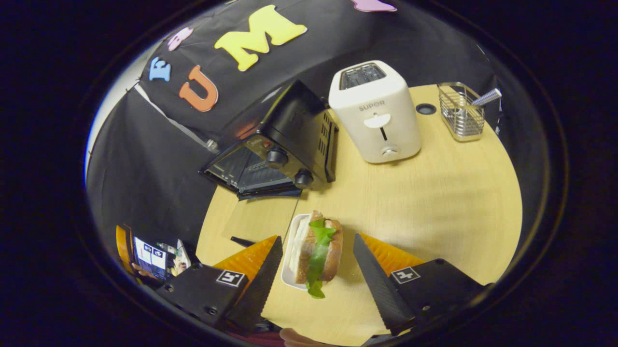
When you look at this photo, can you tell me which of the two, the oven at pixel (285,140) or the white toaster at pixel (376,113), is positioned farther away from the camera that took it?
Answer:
The oven is further.
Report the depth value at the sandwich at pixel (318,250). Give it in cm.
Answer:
Its depth is about 13.3 cm.
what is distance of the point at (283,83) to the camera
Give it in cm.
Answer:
About 52.3 cm.
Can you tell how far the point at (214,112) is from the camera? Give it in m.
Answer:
Roughly 0.708 m.
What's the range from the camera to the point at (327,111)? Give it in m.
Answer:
Around 0.365 m.
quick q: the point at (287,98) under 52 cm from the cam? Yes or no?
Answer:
Yes.
